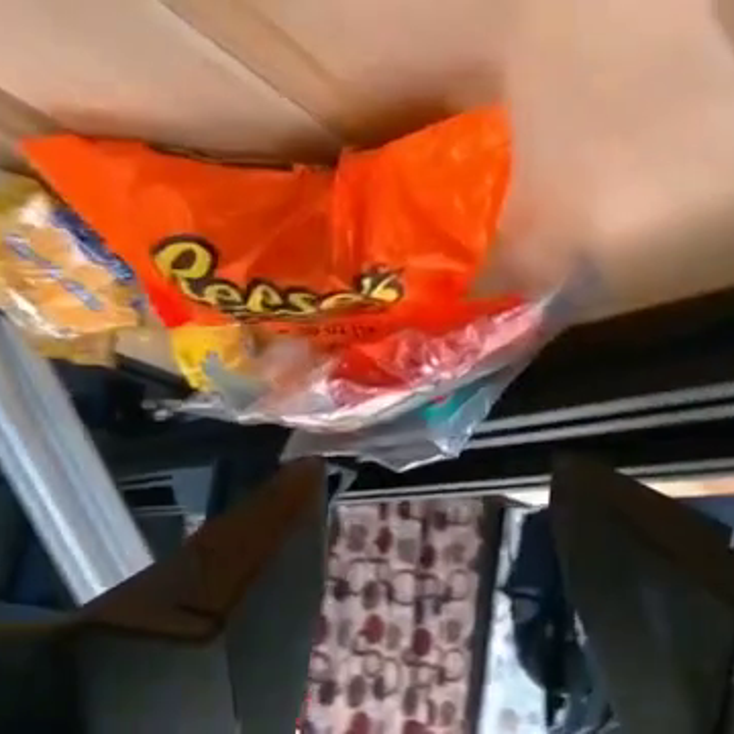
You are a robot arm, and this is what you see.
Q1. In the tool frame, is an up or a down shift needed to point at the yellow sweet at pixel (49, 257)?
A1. Shift up.

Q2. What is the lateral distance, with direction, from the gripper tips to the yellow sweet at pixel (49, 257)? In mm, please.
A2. 73 millimeters left.

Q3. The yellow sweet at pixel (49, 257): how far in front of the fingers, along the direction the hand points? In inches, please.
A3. 1 inch along the approach axis.

